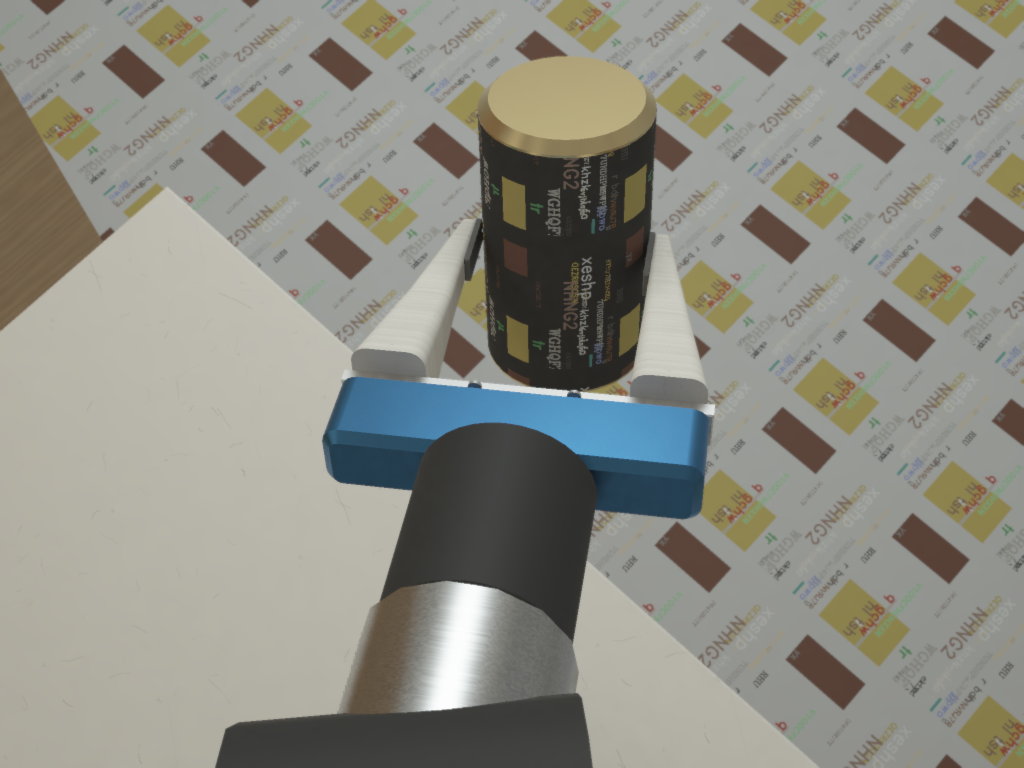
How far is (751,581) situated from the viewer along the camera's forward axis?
60.38 inches

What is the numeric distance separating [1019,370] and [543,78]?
3.983 ft

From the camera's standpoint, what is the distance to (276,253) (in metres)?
1.681

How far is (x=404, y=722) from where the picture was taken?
1.196ft

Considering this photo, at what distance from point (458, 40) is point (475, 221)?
1.267 m

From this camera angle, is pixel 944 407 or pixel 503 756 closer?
pixel 503 756

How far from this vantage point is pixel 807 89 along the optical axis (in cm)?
175.6

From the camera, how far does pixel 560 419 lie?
18.77 inches

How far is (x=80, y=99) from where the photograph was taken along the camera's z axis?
69.31 inches

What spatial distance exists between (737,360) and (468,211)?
358mm

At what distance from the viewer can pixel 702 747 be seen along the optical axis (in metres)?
0.768

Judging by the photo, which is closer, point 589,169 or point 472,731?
point 472,731

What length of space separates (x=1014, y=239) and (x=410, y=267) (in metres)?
0.698

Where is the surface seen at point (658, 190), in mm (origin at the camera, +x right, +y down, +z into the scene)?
(172, -227, 1707)

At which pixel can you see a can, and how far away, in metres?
(565, 219), 0.530 metres

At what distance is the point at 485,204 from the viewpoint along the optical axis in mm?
552

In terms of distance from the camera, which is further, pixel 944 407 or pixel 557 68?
pixel 944 407

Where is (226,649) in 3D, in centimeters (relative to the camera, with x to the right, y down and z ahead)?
(-15.5, 14.4, 78.9)
